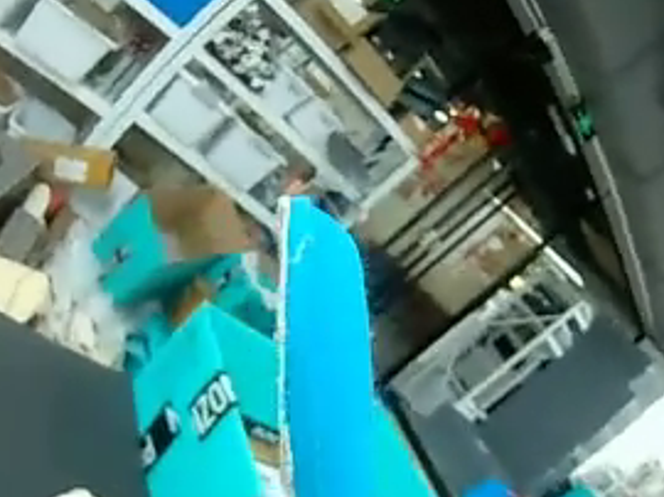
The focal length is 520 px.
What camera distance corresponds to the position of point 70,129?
1.776m

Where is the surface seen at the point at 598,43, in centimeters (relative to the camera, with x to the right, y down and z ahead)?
(152.4, -129.8, 262.8)

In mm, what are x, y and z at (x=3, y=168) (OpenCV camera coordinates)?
(-997, -300, 1368)

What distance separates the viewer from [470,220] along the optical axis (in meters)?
3.496

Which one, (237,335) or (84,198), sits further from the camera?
(84,198)

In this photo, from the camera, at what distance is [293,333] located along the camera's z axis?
7.5cm

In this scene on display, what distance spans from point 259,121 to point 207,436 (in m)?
1.596

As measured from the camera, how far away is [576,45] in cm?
266.9

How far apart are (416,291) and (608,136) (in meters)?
1.764

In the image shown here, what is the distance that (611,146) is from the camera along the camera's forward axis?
10.437ft

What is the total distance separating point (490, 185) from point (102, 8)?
2643 mm

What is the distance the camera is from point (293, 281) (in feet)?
0.254

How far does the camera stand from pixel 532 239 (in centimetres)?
377.1

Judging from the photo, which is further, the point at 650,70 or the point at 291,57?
the point at 650,70

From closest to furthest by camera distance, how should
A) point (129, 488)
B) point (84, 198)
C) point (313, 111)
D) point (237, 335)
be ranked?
point (129, 488) → point (237, 335) → point (84, 198) → point (313, 111)

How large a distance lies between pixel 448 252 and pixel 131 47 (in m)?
2.562

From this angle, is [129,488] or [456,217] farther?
[456,217]

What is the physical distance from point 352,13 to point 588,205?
2.678 metres

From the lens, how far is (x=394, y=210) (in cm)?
325.8

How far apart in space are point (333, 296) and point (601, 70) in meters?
3.360

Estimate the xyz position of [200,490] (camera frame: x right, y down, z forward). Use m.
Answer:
(-0.132, 0.232, 0.457)

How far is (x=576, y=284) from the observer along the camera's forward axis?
386.9cm

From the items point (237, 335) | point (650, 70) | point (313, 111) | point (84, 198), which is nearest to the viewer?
point (237, 335)
